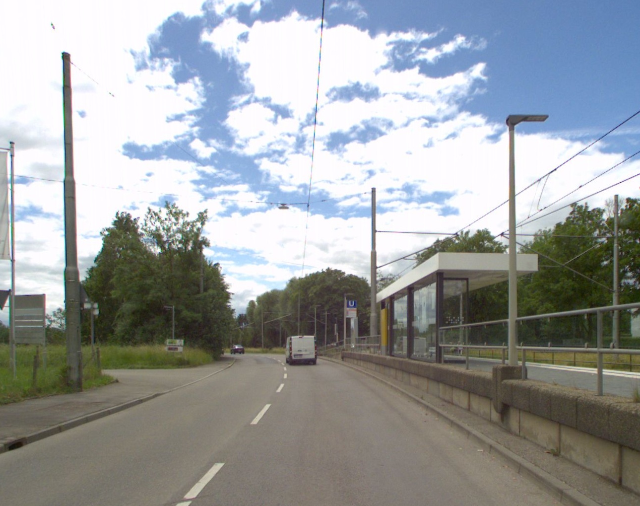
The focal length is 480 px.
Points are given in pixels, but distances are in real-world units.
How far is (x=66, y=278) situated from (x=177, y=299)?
24649mm

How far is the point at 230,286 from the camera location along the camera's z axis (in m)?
49.8

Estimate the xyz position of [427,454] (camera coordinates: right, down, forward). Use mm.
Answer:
(1433, 2623, 5996)

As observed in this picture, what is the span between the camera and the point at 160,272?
125ft

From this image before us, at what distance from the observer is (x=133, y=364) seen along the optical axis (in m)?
27.3

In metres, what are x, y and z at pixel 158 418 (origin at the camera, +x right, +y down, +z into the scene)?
(-3.45, 3.48, 9.95)

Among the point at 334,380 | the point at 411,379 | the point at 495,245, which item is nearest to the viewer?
the point at 411,379

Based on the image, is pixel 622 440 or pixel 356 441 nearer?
pixel 622 440

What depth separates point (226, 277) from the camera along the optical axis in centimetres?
5000

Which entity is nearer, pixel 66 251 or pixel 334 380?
pixel 66 251

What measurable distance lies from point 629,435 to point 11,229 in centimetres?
1627

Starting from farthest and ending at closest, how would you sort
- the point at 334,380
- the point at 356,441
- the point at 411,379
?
the point at 334,380, the point at 411,379, the point at 356,441

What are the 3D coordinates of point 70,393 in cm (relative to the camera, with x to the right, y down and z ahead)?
(-726, 404, 1378)

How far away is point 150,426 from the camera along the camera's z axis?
900 centimetres

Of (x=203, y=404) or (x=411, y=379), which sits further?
(x=411, y=379)

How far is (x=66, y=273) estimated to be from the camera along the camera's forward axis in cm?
1452

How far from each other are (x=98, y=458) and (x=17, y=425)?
10.3 ft

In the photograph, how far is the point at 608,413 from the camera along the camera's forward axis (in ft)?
13.6

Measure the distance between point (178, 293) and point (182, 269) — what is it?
6.33 ft

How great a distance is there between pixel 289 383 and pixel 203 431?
982cm

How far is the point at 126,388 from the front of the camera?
1542 cm

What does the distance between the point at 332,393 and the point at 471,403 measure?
6.05 metres

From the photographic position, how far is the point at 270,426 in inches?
337
